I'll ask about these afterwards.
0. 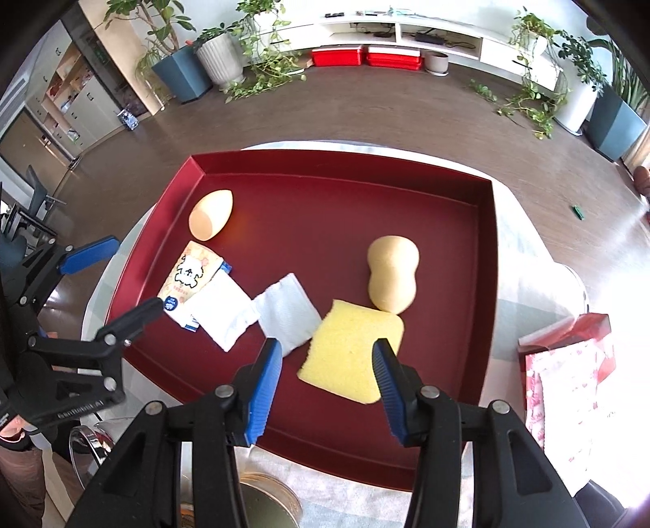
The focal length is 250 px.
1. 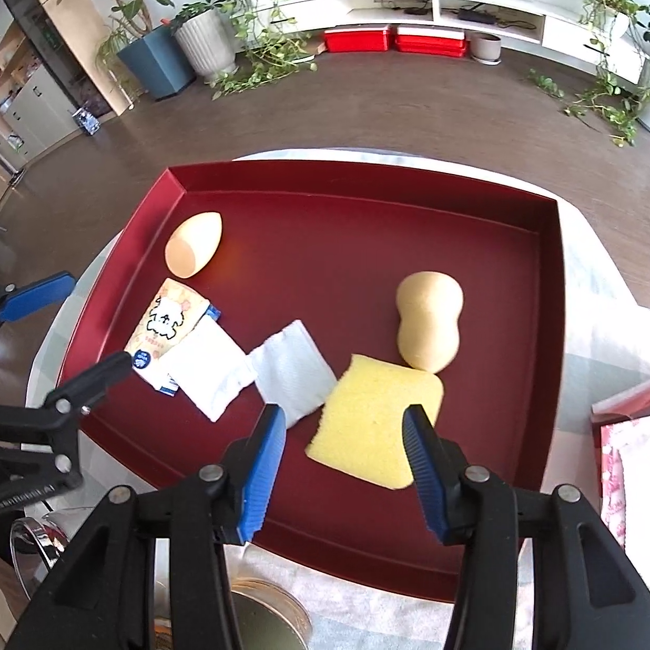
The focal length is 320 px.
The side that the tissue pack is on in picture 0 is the left.
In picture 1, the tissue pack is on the left.
